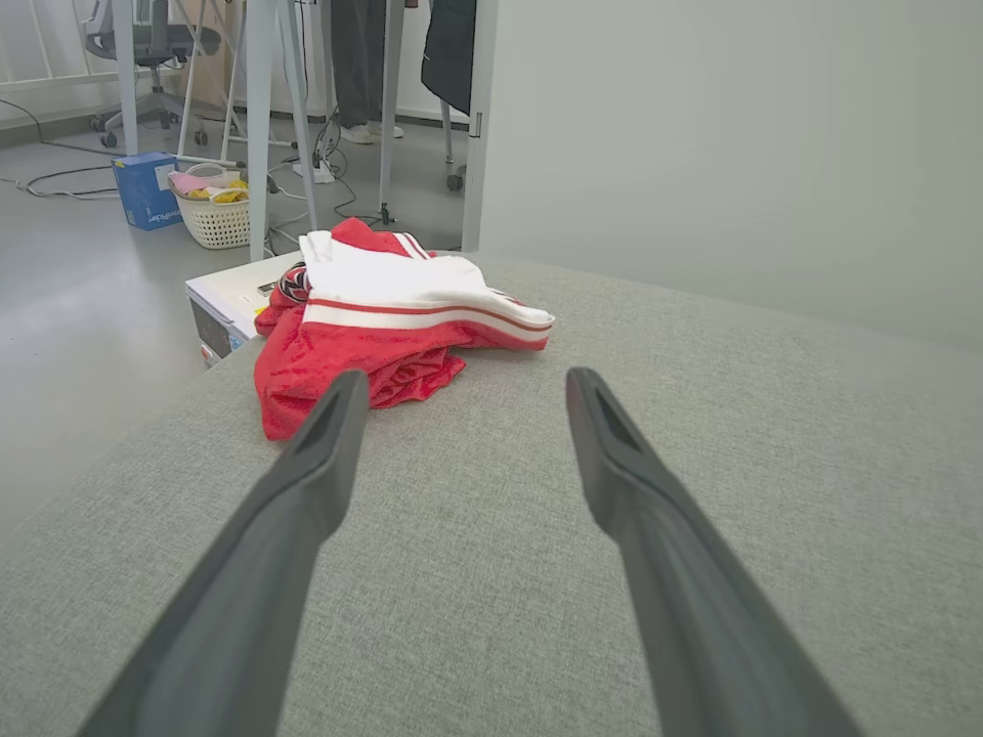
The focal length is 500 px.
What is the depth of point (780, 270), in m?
0.601
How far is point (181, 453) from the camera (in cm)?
26.7
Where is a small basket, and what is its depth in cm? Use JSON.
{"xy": [213, 218], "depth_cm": 122.0}
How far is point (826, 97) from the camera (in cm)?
50.2
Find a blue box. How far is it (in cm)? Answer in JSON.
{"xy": [140, 170], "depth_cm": 129.4}
